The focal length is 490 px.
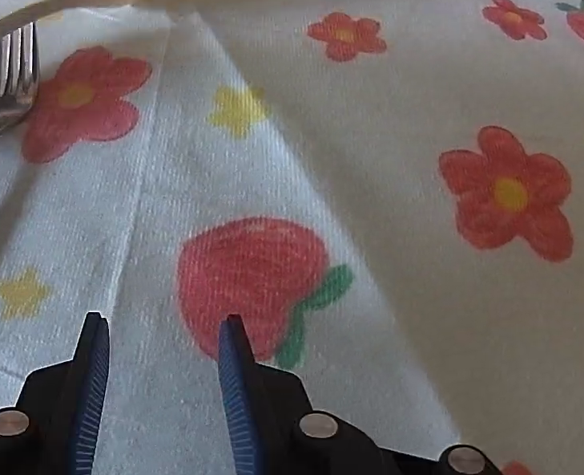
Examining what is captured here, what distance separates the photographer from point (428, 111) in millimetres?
185

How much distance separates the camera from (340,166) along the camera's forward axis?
0.172 m

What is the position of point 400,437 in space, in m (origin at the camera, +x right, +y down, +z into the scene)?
(0.032, 0.055, 0.128)

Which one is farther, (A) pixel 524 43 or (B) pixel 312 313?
(A) pixel 524 43

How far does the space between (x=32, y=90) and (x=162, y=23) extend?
0.070 metres

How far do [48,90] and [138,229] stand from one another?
0.092 m

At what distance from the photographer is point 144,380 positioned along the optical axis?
0.442 feet

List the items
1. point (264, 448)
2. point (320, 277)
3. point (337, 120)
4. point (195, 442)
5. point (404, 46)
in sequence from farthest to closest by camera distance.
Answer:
point (404, 46) → point (337, 120) → point (320, 277) → point (195, 442) → point (264, 448)

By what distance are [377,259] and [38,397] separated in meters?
0.107

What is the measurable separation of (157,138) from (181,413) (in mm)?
102

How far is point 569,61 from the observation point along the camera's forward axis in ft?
0.667

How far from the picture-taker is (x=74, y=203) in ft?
0.540

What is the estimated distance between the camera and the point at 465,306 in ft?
0.482

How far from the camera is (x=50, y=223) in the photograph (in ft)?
0.527

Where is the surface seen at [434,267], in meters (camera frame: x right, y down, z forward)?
(0.046, 0.010, 0.153)

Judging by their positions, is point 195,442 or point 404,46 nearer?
point 195,442

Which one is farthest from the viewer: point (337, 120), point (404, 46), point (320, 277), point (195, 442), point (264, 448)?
point (404, 46)

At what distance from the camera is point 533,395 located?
0.132 metres

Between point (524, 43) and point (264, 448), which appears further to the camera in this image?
point (524, 43)

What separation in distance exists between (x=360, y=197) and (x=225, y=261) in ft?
0.165

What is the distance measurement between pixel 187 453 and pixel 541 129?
0.174 metres

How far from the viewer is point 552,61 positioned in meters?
0.203

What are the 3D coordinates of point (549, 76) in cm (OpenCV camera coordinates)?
(12.3, -6.9, 19.7)
